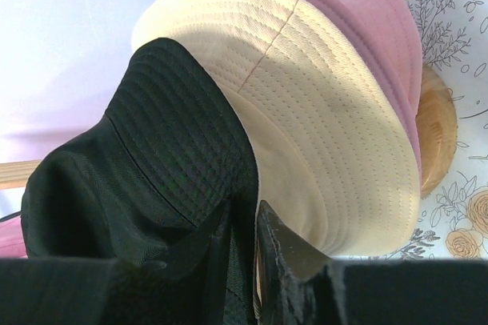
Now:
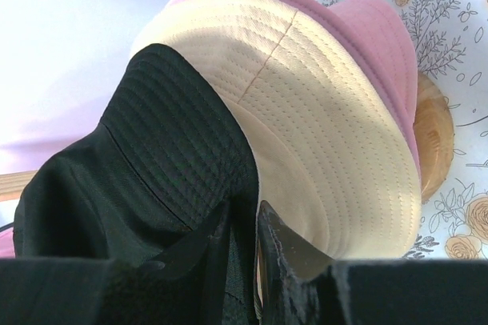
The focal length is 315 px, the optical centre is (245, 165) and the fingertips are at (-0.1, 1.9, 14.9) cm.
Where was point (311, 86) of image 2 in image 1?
[312, 75]
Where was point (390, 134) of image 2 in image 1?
[390, 125]
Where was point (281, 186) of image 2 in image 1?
[280, 177]
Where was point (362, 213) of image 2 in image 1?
[360, 204]
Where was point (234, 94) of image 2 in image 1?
[234, 83]
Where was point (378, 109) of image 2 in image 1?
[378, 100]
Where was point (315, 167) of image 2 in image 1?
[314, 157]
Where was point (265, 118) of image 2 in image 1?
[264, 107]
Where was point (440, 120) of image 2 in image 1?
[443, 111]
